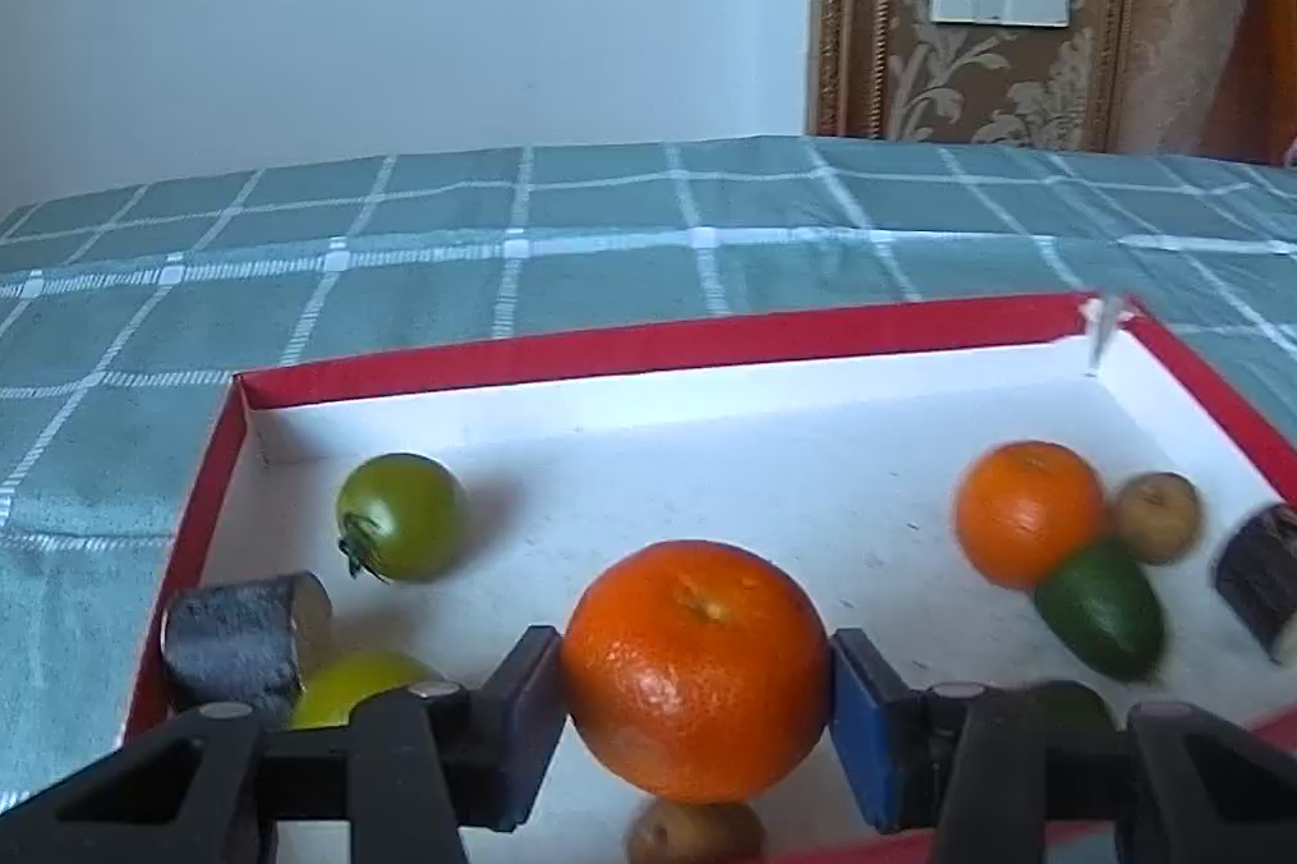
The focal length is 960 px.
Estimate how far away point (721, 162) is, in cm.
57.3
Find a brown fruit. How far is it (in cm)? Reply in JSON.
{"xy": [674, 837], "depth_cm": 16.3}
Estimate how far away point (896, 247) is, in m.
0.47
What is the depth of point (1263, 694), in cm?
21.9
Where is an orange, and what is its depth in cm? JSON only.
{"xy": [695, 653], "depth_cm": 13.3}
